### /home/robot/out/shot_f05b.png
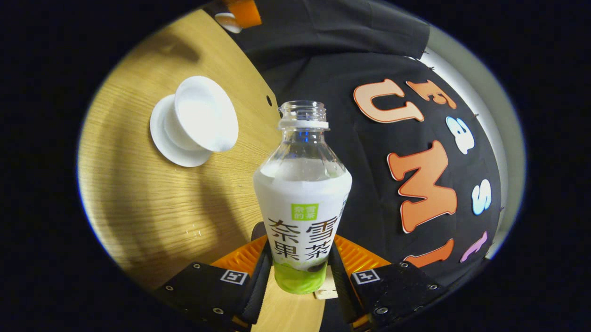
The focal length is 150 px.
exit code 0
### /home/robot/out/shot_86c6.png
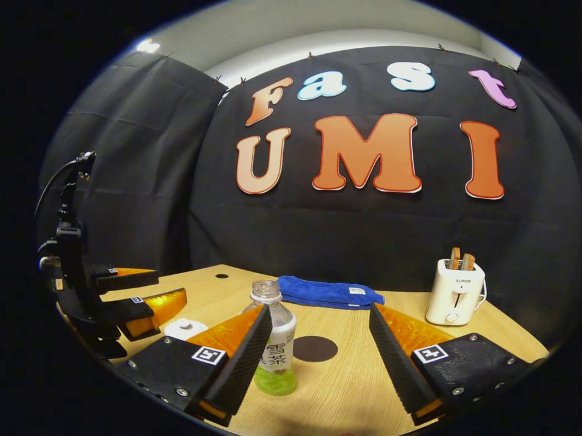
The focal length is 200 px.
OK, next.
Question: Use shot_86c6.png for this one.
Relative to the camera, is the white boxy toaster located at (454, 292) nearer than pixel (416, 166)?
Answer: yes

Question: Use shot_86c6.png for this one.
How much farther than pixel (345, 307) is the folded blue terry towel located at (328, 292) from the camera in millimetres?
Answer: around 75 millimeters

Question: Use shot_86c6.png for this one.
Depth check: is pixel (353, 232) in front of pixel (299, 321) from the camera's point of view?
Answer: no

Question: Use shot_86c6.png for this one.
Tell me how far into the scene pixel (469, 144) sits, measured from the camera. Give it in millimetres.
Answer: around 379 millimeters

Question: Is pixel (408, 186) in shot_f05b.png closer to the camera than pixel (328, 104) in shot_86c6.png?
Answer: yes

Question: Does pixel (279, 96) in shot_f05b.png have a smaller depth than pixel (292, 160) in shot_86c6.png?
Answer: yes

